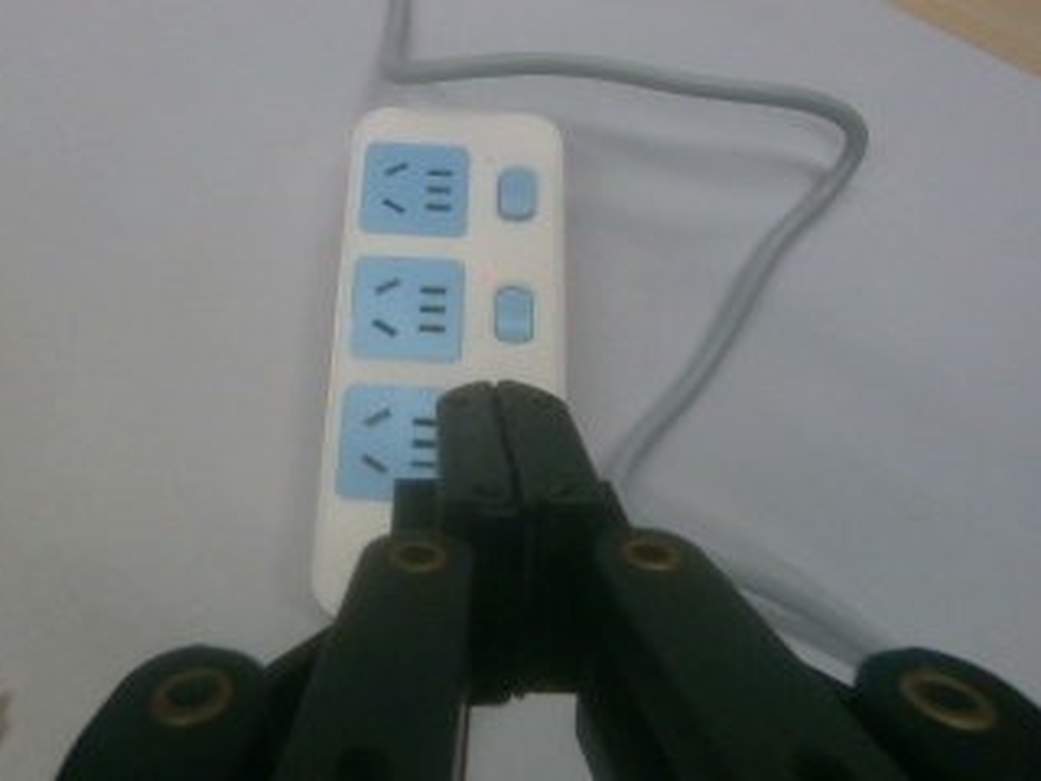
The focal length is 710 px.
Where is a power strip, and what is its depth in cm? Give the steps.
Location: (450, 287)
Edge pixels: (334, 354), (564, 374)
Size in pixels = sqrt((564 - 334)**2 + (374 - 354)**2) = 231 px
Physical size ~ 7.0 cm
Distance = focal length * physical size / size in pixels = 710 * 7.0 / 231 = 21.5 cm
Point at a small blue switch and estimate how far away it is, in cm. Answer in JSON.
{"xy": [512, 301], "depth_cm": 21.9}
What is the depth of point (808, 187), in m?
0.266
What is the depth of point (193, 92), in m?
0.272
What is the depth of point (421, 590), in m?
0.068
